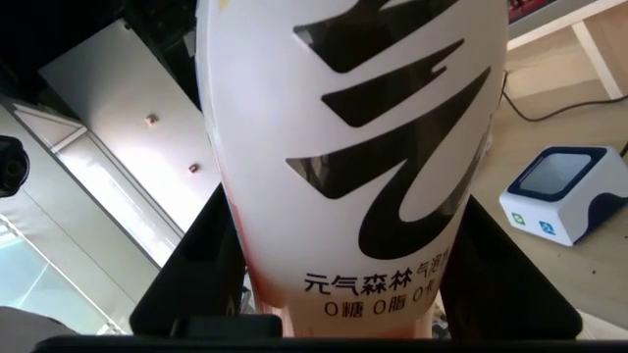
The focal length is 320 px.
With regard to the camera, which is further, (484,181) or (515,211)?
(484,181)

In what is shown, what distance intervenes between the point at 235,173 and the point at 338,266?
0.097 ft

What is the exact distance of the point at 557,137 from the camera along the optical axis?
58.6cm

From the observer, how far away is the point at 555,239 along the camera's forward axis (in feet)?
1.17

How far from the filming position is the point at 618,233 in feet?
1.09

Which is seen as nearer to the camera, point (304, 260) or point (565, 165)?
point (304, 260)

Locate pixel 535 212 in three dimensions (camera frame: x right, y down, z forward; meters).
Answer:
(0.257, 0.044, 0.369)

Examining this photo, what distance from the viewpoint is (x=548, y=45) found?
0.63 meters

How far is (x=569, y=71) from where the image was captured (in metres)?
0.65

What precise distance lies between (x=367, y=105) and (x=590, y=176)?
1.314 feet

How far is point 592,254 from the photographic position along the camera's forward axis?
0.33 meters

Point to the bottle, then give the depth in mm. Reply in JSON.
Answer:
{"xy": [342, 117], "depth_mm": 54}

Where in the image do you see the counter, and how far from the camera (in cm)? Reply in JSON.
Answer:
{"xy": [589, 137], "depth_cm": 52.3}

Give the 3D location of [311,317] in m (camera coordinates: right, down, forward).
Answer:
(-0.001, 0.036, 0.080)

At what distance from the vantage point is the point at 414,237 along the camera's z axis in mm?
68

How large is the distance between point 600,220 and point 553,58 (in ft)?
1.49

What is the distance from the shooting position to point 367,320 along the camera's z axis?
79 millimetres

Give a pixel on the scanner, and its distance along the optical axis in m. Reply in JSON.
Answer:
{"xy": [562, 208], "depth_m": 0.335}

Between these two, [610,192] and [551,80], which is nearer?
[610,192]

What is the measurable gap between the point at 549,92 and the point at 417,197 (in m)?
0.85
